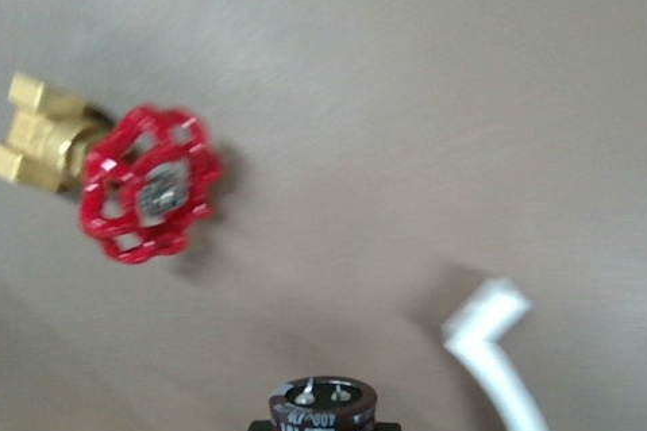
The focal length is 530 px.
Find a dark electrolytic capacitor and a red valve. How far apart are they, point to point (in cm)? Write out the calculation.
Dark electrolytic capacitor: pixel (323, 422), depth ≈ 13.4 cm
Red valve: pixel (143, 199), depth ≈ 15.3 cm
Difference in the image plane ≈ 8.1 cm
Depth difference = 15.3 − 13.4 = 1.9 cm
Straight-line distance = √(difference in the image plane² + depth difference²) = √(8.1² + 1.9²) = 8.3 cm
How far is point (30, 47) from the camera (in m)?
0.19
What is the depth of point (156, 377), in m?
0.20
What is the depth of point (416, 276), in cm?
19.0
